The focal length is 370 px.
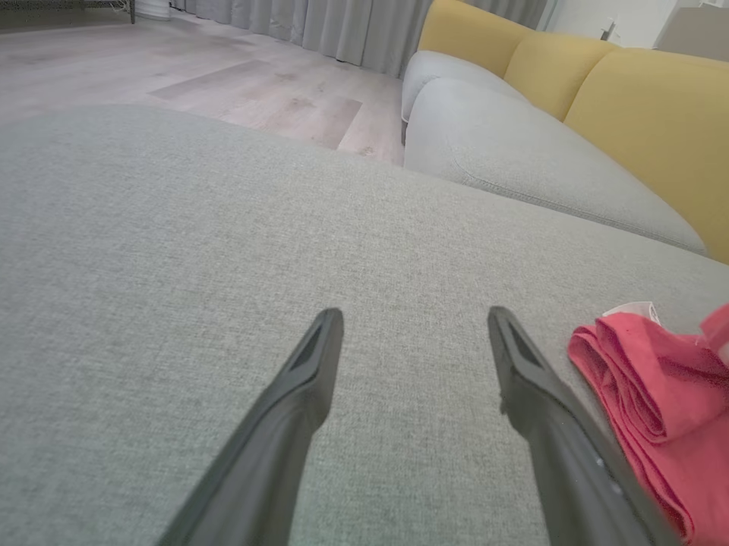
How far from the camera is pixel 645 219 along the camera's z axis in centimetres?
60.4

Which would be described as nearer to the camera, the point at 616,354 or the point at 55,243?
the point at 616,354

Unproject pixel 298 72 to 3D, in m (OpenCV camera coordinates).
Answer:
(-0.413, -1.286, 2.480)

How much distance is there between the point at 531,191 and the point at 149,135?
20.52 inches

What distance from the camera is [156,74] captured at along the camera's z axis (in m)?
1.711

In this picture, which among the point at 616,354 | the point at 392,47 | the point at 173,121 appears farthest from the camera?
the point at 392,47

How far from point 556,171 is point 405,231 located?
0.512m

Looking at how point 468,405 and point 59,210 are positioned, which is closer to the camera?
point 468,405

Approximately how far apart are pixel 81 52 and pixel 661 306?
2267mm

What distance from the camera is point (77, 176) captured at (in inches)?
10.01

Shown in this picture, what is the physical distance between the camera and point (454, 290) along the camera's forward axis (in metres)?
0.226

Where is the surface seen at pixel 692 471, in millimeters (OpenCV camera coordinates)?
(153, 93, 147)

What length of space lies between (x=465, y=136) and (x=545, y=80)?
1379 millimetres

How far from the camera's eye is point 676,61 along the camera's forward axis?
94.0cm

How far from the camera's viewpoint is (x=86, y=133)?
31.4cm

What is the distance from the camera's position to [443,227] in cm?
29.0

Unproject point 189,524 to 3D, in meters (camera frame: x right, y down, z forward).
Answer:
(-0.025, 0.036, 0.054)

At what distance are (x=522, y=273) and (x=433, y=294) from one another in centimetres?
8.4

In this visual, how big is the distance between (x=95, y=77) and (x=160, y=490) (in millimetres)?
1858

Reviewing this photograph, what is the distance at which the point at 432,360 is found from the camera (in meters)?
0.180

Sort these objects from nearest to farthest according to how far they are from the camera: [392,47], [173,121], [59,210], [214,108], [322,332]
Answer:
[322,332] → [59,210] → [173,121] → [214,108] → [392,47]

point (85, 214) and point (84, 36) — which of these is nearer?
point (85, 214)

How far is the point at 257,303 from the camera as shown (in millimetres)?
188
